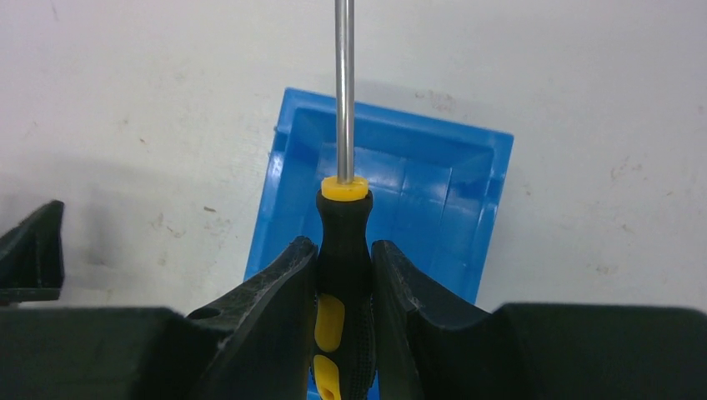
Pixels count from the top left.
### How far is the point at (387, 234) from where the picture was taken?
34.3 centimetres

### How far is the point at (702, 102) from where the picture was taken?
32.7 centimetres

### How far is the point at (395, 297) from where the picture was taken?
8.5 centimetres

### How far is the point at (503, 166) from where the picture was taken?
23.1 centimetres

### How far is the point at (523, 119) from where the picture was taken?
33.7 centimetres

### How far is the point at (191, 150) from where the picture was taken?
35.5 centimetres

